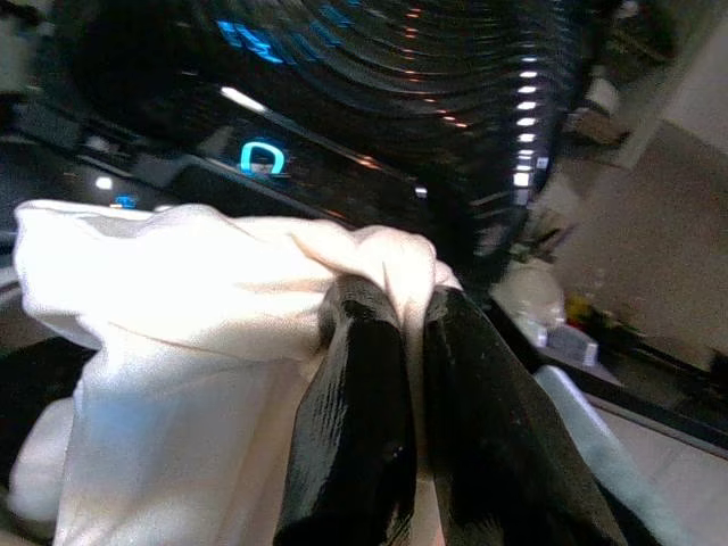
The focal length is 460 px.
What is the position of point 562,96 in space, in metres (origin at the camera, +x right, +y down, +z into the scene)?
(0.180, -0.157, 0.420)

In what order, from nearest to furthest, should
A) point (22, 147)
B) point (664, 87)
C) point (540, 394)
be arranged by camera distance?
point (540, 394) → point (22, 147) → point (664, 87)

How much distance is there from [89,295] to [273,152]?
34.7 centimetres

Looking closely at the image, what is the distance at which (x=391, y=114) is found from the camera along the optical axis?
0.431 metres

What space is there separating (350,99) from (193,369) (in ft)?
1.218

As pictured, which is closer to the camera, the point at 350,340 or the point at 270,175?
the point at 350,340

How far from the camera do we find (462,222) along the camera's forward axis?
0.446 meters

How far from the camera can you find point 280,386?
10.7 cm

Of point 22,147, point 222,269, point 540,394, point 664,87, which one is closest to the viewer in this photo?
point 540,394

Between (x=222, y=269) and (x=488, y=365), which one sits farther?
(x=222, y=269)

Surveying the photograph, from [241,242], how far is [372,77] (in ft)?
1.213

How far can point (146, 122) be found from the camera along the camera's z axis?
0.380 metres

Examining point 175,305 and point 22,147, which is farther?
point 22,147

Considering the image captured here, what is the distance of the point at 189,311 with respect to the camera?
10.2cm

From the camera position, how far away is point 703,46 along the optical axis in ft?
3.238

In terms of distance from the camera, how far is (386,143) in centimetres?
43.6

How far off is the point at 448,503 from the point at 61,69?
0.427 m

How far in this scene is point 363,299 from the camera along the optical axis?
0.280ft

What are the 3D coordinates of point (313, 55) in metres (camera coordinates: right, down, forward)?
(-0.049, -0.198, 0.427)

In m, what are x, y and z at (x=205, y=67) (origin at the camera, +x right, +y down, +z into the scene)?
(-0.137, -0.170, 0.388)

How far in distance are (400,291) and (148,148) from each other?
0.379 meters

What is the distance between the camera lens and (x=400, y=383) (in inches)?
2.59

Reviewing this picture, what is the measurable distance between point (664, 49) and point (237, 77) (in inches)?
41.37
